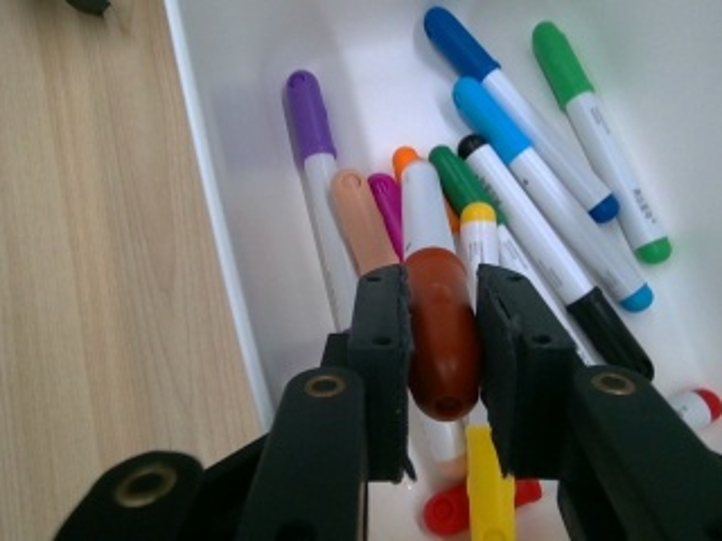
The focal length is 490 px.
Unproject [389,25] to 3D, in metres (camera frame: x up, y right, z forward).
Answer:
(0.123, 0.015, 0.244)

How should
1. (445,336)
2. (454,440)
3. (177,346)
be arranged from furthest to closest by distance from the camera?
(177,346), (454,440), (445,336)

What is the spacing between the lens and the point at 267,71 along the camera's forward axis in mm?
227

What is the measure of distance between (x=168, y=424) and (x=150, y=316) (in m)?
0.05

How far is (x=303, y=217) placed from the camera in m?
0.23

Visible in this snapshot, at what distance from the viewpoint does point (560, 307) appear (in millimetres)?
211

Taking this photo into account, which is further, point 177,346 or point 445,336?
point 177,346

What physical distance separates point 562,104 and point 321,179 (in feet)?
0.42

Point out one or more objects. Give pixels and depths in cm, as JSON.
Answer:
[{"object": "brown-capped marker", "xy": [441, 327], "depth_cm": 9.5}]

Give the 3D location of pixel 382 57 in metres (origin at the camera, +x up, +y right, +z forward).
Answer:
(0.109, 0.011, 0.250)

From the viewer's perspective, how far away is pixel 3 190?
0.24 metres

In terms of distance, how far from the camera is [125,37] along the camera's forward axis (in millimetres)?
259

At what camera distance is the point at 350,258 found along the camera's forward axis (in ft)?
0.69

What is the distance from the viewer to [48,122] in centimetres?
24.7

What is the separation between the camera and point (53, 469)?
0.21m

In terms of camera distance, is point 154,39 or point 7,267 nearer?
point 7,267

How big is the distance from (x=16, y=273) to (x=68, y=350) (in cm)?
4.4

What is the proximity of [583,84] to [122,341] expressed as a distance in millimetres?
245
